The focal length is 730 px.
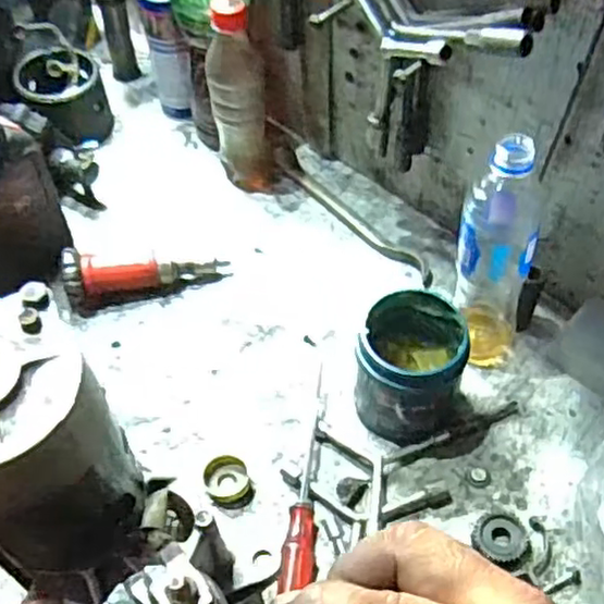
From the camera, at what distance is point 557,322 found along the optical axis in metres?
0.698

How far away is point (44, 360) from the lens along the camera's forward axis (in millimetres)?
298

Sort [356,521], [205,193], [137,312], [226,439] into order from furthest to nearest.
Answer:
[205,193]
[137,312]
[226,439]
[356,521]

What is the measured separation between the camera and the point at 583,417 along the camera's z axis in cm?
64.3

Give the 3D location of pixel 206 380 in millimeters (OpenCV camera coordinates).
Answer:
(-87, 74, 679)

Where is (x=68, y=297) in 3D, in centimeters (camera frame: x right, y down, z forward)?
(-21.5, 0.0, 70.6)

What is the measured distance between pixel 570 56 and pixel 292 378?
0.345 metres

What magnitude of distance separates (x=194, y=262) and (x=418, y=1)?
0.306 metres

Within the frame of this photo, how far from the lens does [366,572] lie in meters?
0.255

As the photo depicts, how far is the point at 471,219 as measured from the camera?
22.74 inches

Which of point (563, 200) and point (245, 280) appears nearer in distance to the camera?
point (563, 200)

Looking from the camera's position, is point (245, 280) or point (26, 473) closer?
point (26, 473)

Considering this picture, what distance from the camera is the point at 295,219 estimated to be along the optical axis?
80.0cm

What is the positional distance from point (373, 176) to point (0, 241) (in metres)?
0.378

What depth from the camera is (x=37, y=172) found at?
69.2 cm

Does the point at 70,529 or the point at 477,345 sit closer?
the point at 70,529

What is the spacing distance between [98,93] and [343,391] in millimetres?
447

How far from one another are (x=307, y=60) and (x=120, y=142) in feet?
0.804

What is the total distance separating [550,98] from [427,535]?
1.476ft

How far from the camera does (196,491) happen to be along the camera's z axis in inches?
23.62

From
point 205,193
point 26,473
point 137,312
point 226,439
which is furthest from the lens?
point 205,193

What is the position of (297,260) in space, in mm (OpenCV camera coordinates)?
(-3, -39, 762)

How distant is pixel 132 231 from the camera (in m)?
0.797
